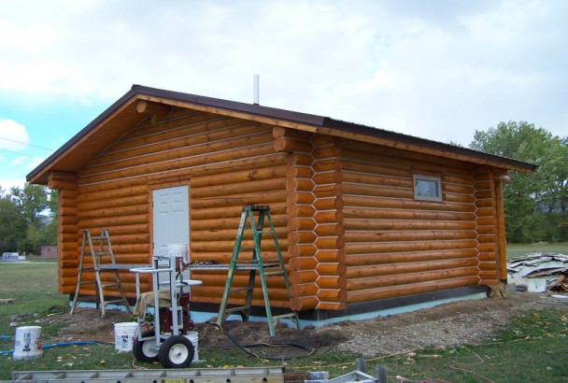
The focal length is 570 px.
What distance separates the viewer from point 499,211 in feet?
42.8

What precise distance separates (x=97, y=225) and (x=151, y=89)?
12.7 ft

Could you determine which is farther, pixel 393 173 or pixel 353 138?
pixel 393 173

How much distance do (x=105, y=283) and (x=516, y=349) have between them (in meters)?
8.37

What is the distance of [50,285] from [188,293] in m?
16.1

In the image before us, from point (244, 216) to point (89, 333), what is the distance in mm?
3603

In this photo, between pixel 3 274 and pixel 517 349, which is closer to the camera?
pixel 517 349

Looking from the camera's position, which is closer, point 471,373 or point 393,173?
point 471,373

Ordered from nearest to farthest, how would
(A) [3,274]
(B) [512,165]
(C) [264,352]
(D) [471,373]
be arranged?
(D) [471,373]
(C) [264,352]
(B) [512,165]
(A) [3,274]

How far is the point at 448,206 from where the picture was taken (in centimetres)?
1152

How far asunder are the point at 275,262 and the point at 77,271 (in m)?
6.06

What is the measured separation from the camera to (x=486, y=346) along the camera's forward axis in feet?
25.0

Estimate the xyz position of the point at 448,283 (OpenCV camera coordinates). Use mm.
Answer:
(3254, 1816, 11203)

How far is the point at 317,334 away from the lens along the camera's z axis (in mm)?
7730

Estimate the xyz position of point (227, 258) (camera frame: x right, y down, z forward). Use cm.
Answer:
(-95, 113, 958)

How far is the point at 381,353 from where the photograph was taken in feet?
23.3

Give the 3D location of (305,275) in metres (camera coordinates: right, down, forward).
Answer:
(0.31, 1.23, 8.33)

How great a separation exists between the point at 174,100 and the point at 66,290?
5.68 m

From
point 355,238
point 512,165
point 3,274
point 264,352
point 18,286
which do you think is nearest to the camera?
point 264,352

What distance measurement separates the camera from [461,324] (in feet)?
29.6

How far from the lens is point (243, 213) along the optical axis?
841 cm

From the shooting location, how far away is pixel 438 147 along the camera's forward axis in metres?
9.85

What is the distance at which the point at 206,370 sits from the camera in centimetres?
507
